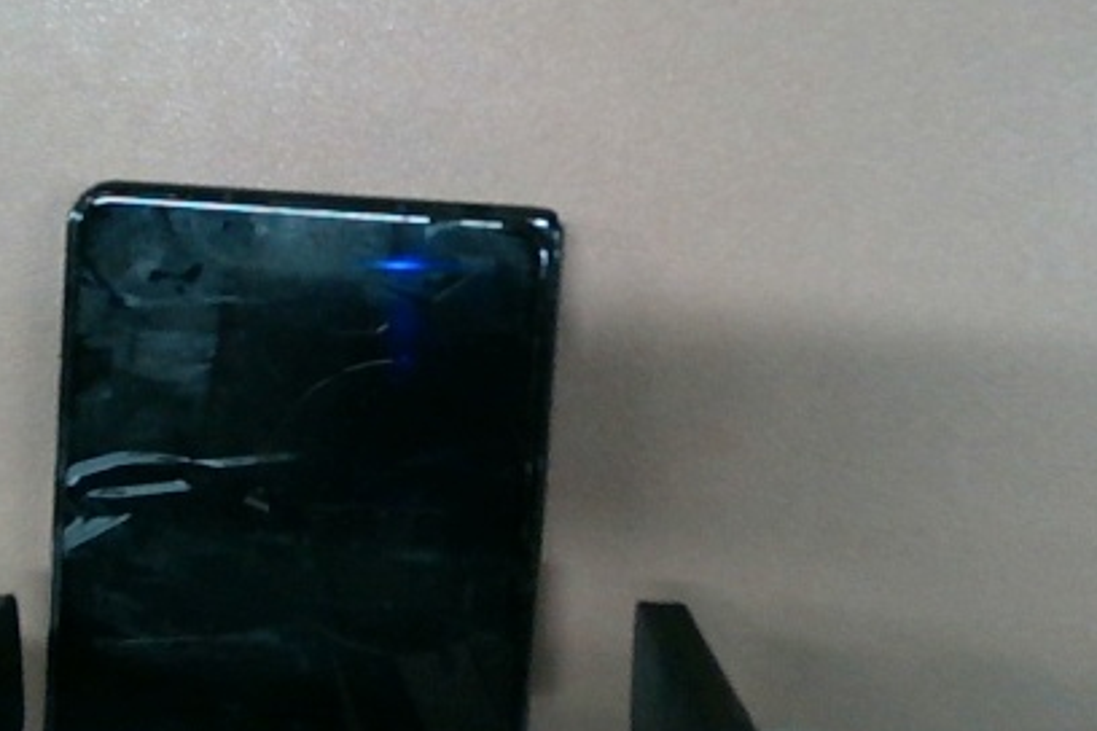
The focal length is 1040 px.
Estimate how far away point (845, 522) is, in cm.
15.9
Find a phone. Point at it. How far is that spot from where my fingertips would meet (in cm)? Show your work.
Where the fingertips would meet: at (336, 627), depth: about 16.4 cm
Phone: at (310, 377), depth: about 14.9 cm
Ahead = object depth - fingertip depth = 14.9 - 16.4 = -1.5 cm
Right of the fingertips: about -0.3 cm
Down from the fingertips: about -4.1 cm
Straight-line distance = sqrt(ahead^2 + right^2 + down^2) = sqrt((-1.5)^2 + (-0.3)^2 + (-4.1)^2) = 4.4 cm
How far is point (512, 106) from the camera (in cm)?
15.7
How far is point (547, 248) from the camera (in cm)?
14.9
